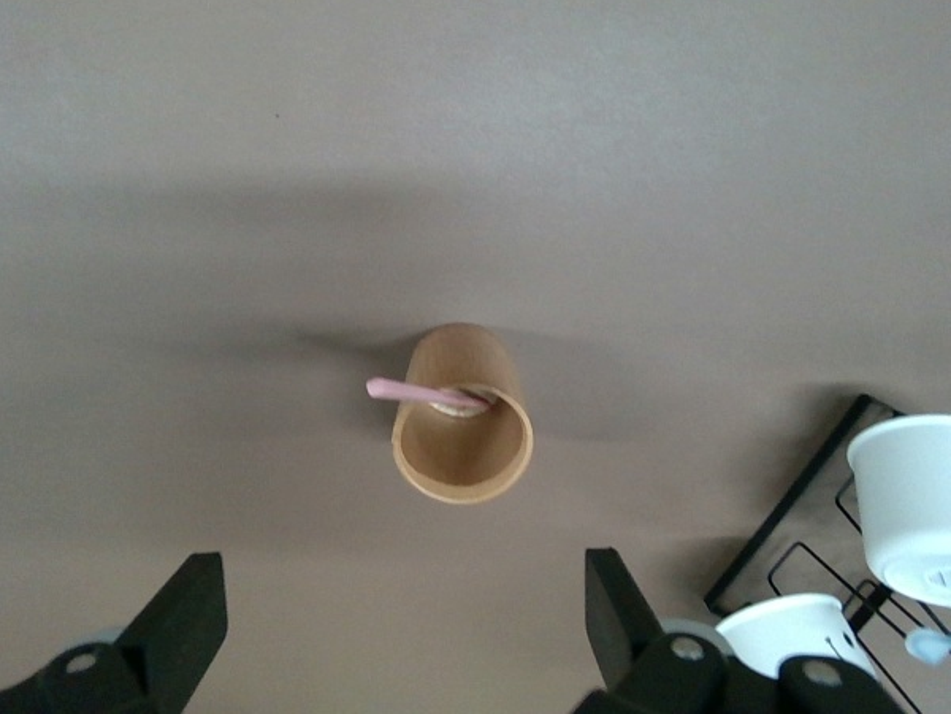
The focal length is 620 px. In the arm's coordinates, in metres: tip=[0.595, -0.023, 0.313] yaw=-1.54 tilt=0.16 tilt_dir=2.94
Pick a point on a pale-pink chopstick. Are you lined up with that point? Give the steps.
Pale-pink chopstick: pixel (378, 387)
Where the gripper would land: (444, 303)
Offset right in the image ≈ -0.026 m
Offset up in the image ≈ 0.000 m
Image right, in the arm's axes = (cos(yaw), sin(yaw)) = (cos(-1.54), sin(-1.54)) = (0.031, -1.000)
Image up, in the arm's axes = (-sin(yaw), cos(yaw)) = (1.000, 0.031)
Move = offset right × image right + offset up × image up = -0.026 × (0.031, -1.000) + 0.000 × (1.000, 0.031) = (-0.001, 0.026) m
New position = tip + move = (0.595, -0.023) + (-0.001, 0.026) = (0.594, 0.003) m
Length of the move = √((-0.001)² + 0.026²) = 0.026 m
Lined up (within 0.02 m)? 0.026 ≥ 0.02, so no
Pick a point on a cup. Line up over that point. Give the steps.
Cup: pixel (460, 456)
Where the gripper would land: (444, 303)
Offset right in the image ≈ 0.011 m
Offset up in the image ≈ -0.090 m
Image right, in the arm's axes = (cos(yaw), sin(yaw)) = (cos(-1.54), sin(-1.54)) = (0.031, -1.000)
Image up, in the arm's axes = (-sin(yaw), cos(yaw)) = (1.000, 0.031)
Move = offset right × image right + offset up × image up = 0.011 × (0.031, -1.000) + (-0.090) × (1.000, 0.031) = (-0.090, -0.014) m
New position = tip + move = (0.595, -0.023) + (-0.090, -0.014) = (0.505, -0.037) m
Length of the move = √((-0.090)² + (-0.014)²) = 0.091 m
Lined up before moving (within 0.02 m)? 0.091 ≥ 0.02, so no
